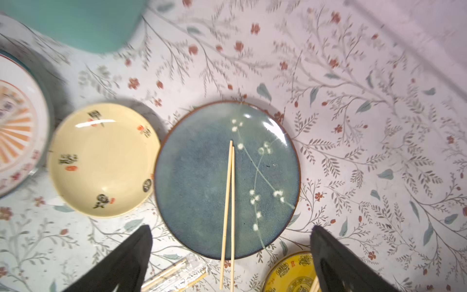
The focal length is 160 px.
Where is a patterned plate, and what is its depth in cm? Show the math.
Pixel: (190, 174)
Endpoints: (155, 183), (299, 176)
Size in the image = √((299 − 155)² + (183 − 176)²) = 144 px
True size ≈ 21.4 cm
Distance from the camera = focal length × true size / size in the image = 160 × 21.4 / 144 = 23.8 cm
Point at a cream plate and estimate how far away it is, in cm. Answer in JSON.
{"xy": [106, 145], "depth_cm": 24.6}
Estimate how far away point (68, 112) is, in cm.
24.5
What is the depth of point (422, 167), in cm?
30.0
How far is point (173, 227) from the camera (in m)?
0.23
